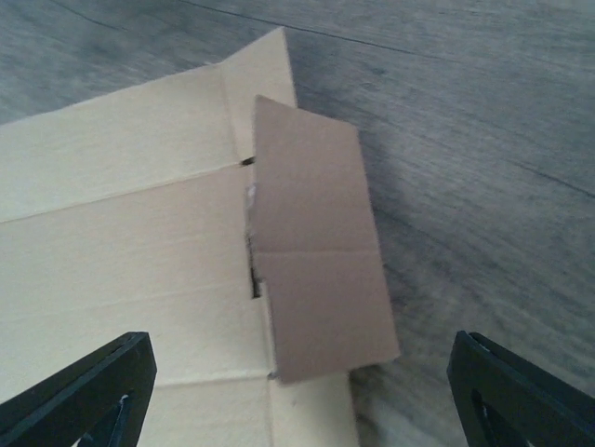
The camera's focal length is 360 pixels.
Q1. the depth at point x=220, y=303 (centimeters)?
A1. Approximately 16.0 centimetres.

Q2. Depth of point x=582, y=250 from the viewer (centimeters)?
A2. Approximately 13.3 centimetres.

Q3. Can you tell if point x=61, y=313 is more than 8 centimetres away from the camera?
A3. Yes.

Q4. I need the actual distance from point x=61, y=313 to point x=195, y=134, not the on-screen one. Measure in centimeters.
A4. Approximately 11.1 centimetres.

Q5. What distance separates point x=427, y=213 from the camera (centimeters)?
A5. Approximately 15.0 centimetres.

Q6. How far is point x=213, y=134 from me, looking through this camera (centimeters)?
A6. Approximately 16.9 centimetres.

Q7. Quick one: depth of point x=195, y=134 (centimeters)?
A7. Approximately 17.1 centimetres.

Q8. depth from camera for point x=436, y=196
Measure in centimeters.
A8. Approximately 15.2 centimetres.

